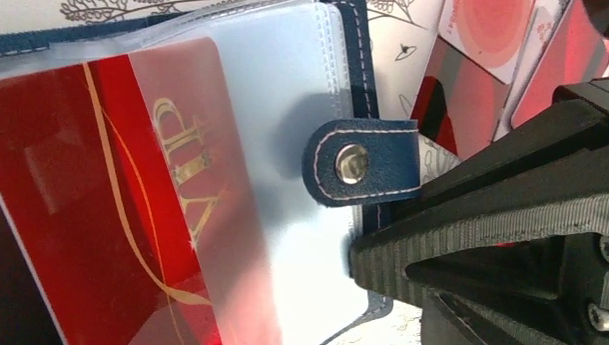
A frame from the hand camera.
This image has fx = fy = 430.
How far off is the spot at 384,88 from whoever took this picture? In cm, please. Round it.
14 cm

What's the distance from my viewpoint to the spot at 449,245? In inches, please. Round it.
5 in

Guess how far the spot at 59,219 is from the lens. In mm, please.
63 mm

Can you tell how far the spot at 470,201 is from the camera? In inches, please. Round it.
5 in

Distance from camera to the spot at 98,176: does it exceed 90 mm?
no

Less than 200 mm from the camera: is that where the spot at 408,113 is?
yes

